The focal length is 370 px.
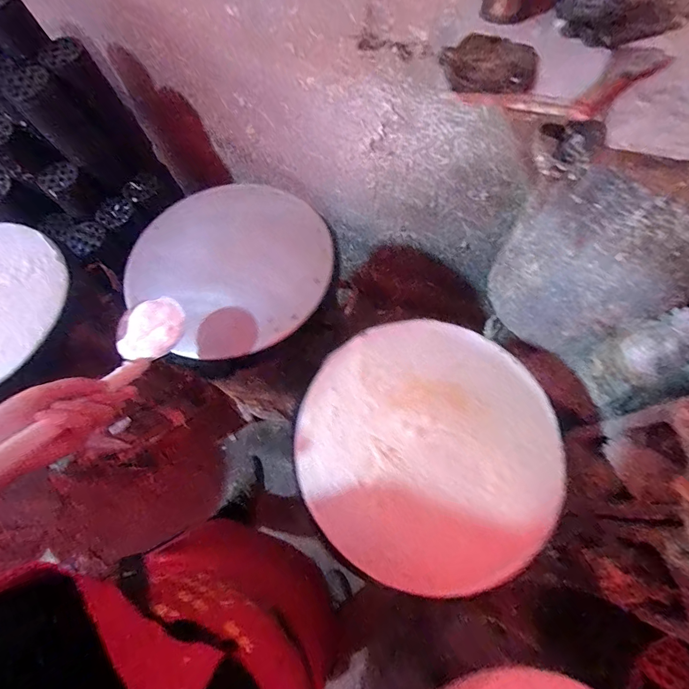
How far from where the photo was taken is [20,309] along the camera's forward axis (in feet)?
2.129

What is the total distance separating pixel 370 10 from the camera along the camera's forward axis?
28.56 inches

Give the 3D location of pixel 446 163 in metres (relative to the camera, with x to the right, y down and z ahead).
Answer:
(0.267, -0.473, 0.963)

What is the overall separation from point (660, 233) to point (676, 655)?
2.848ft

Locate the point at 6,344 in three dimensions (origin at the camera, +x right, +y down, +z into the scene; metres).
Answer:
(-0.571, 0.000, 0.622)

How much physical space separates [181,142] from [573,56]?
1.068 m

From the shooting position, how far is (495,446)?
527 mm

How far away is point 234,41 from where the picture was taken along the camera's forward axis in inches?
33.84

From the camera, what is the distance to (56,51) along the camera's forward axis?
2.568ft

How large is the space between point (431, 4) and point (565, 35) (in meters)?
0.264

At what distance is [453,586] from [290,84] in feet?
3.511

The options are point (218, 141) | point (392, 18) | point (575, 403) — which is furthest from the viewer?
point (218, 141)

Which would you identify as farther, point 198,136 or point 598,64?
point 198,136

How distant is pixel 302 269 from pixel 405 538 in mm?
444

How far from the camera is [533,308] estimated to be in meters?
0.807

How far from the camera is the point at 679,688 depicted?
0.741 metres

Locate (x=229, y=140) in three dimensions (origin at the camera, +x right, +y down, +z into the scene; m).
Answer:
(-0.350, -0.621, 1.120)

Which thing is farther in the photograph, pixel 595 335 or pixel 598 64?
pixel 595 335

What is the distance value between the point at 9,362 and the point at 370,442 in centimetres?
60.9

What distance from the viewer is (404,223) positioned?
3.934 ft

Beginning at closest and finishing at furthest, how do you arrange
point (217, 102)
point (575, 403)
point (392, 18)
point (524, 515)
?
point (524, 515) → point (392, 18) → point (575, 403) → point (217, 102)

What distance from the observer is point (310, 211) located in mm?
683

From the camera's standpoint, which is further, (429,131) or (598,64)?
(429,131)
